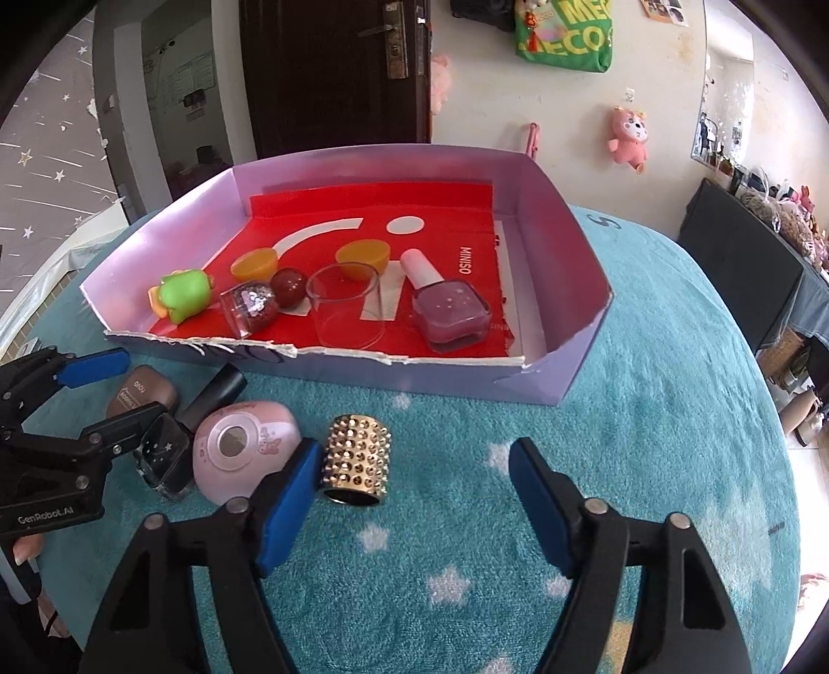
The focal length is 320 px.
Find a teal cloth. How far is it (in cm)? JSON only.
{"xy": [439, 579], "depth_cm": 9.5}
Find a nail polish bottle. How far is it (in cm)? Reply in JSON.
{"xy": [453, 317], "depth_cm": 15.2}
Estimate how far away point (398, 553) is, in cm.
10.2
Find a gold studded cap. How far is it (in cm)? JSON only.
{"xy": [355, 474], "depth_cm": 10.5}
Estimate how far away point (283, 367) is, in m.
0.140
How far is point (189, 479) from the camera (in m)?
0.110
